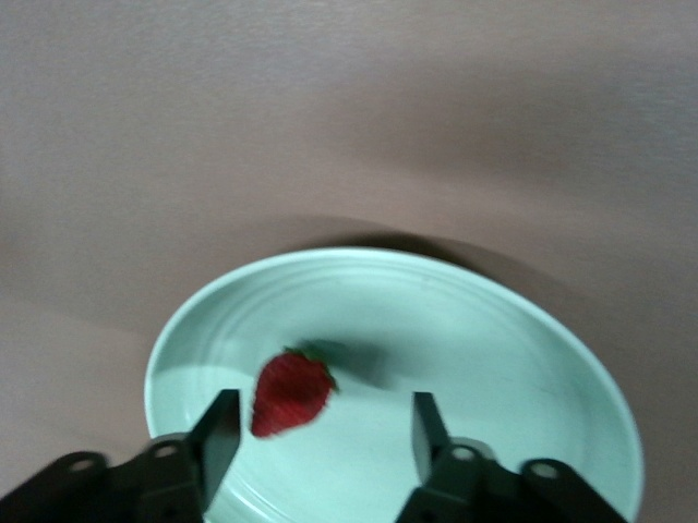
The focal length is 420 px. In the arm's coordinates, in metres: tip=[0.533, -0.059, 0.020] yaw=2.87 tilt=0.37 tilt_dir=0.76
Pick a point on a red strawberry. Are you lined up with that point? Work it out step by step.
Red strawberry: pixel (297, 384)
Spot straight below the gripper: (338, 387)
Gap right in the picture ≈ -0.008 m
Gap up in the picture ≈ 0.023 m
Picture right, in the arm's axes = (cos(yaw), sin(yaw)) = (cos(2.87), sin(2.87)) = (-0.963, 0.268)
Picture up, in the arm's axes = (-sin(yaw), cos(yaw)) = (-0.268, -0.963)
Move = gap right * picture right + gap up * picture up = -0.008 * (-0.963, 0.268) + 0.023 * (-0.268, -0.963) = (0.002, -0.024) m
Target = tip + move = (0.533, -0.059) + (0.002, -0.024) = (0.535, -0.083) m
Distance to move = sqrt(0.002^2 + (-0.024)^2) = 0.024 m
Lined up (within 0.02 m)? 0.024 >= 0.02, so no
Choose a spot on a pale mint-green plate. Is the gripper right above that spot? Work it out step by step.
Pale mint-green plate: pixel (406, 321)
Spot straight below the gripper: (338, 387)
Gap right in the picture ≈ 0.028 m
Gap up in the picture ≈ 0.037 m
Picture right, in the arm's axes = (cos(yaw), sin(yaw)) = (cos(2.87), sin(2.87)) = (-0.963, 0.268)
Picture up, in the arm's axes = (-sin(yaw), cos(yaw)) = (-0.268, -0.963)
Move = gap right * picture right + gap up * picture up = 0.028 * (-0.963, 0.268) + 0.037 * (-0.268, -0.963) = (-0.037, -0.028) m
Target = tip + move = (0.533, -0.059) + (-0.037, -0.028) = (0.496, -0.087) m
Distance to move = sqrt((-0.037)^2 + (-0.028)^2) = 0.046 m
Lined up (within 0.02 m)? 0.046 >= 0.02, so no
